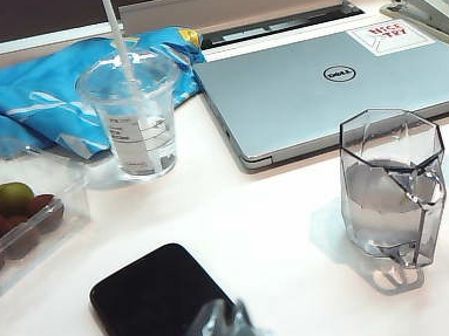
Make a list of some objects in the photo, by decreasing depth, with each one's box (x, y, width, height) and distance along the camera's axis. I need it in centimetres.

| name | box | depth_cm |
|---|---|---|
| clear plastic cup | [76, 49, 103, 131] | 49.0 |
| brown round fruit | [28, 194, 36, 39] | 44.8 |
| brown round fruit | [5, 217, 35, 43] | 42.9 |
| clear drinking glass | [340, 109, 107, 158] | 37.9 |

